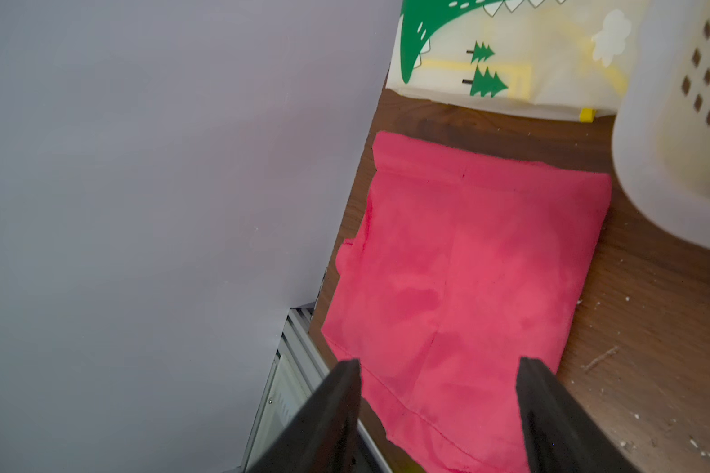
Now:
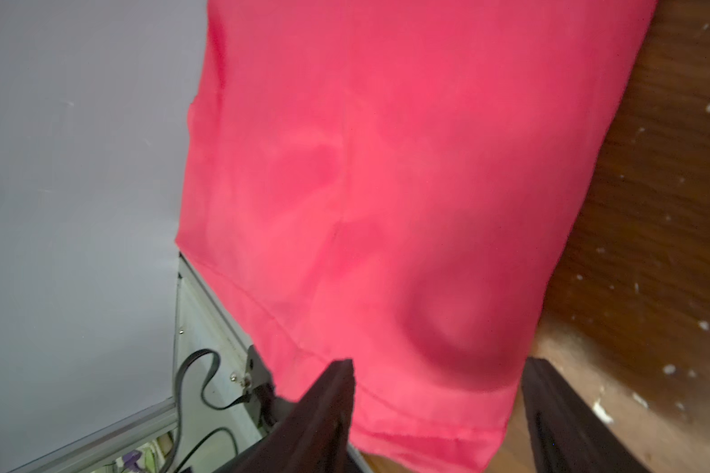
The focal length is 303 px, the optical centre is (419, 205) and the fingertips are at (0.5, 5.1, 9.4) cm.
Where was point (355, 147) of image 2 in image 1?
[450, 294]
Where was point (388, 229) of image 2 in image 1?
[465, 340]
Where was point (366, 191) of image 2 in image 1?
[457, 319]
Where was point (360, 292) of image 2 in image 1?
[446, 377]
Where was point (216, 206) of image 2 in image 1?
[352, 310]
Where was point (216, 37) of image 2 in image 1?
[369, 213]
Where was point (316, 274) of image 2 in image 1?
[419, 362]
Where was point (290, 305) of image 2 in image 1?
[399, 381]
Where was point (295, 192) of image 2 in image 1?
[414, 313]
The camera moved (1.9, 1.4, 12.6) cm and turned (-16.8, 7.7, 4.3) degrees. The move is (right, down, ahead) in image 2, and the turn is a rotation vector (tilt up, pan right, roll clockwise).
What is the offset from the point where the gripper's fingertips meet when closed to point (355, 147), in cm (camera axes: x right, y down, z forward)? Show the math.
In image 1: (450, 294)
Lens distortion: small
Without the rotation = (450, 294) rotated by (16.8, -7.7, -4.3) degrees = (412, 202)
Parallax in x = 412 - 355 = 57 px
Pixels from centre = 412 - 419 = -7 px
Depth = (focal length * move right - pixels from centre * move ahead) / parallax = (303 * 1.9 - (-7) * 12.6) / 57 = (575.7 - (-88.2)) / 57 = 663.9 / 57 = 11.6 cm
Right of the camera = (x - centre x) * depth / focal length = (355 - 419) * 11.6 / 303 = -2.5 cm
Down from the camera = (y - centre y) * depth / focal length = (147 - 205) * 11.6 / 303 = -2.2 cm
From the fingertips = (right, down, depth) - fingertips = (-2.5, -2.2, 11.6) - (0.5, 5.1, 9.4) = (-3.0, -7.3, 2.2) cm
Would closing now pinch that exact spot? no
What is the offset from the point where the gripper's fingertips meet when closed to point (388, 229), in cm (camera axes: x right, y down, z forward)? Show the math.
In image 1: (465, 340)
Lens distortion: small
Without the rotation = (465, 340) rotated by (16.8, -7.7, -4.3) degrees = (428, 240)
Parallax in x = 428 - 388 = 40 px
Pixels from centre = 428 - 419 = 9 px
Depth = (focal length * move right - pixels from centre * move ahead) / parallax = (303 * 1.9 - 9 * 12.6) / 40 = (575.7 - 113.4) / 40 = 462.3 / 40 = 11.6 cm
Right of the camera = (x - centre x) * depth / focal length = (388 - 419) * 11.6 / 303 = -1.2 cm
Down from the camera = (y - centre y) * depth / focal length = (229 - 205) * 11.6 / 303 = 0.9 cm
From the fingertips = (right, down, depth) - fingertips = (-1.2, 0.9, 11.6) - (0.5, 5.1, 9.4) = (-1.7, -4.2, 2.2) cm
Would closing now pinch that exact spot? no
